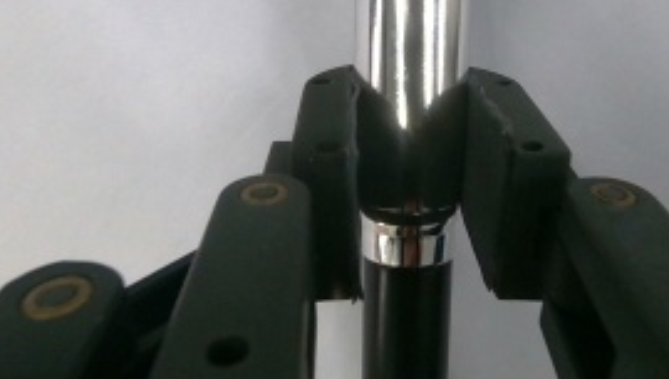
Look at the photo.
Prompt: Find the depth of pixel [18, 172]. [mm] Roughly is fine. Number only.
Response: 138

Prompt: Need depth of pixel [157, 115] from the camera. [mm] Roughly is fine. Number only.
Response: 132

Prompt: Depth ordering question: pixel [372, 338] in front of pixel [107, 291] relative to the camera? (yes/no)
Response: no

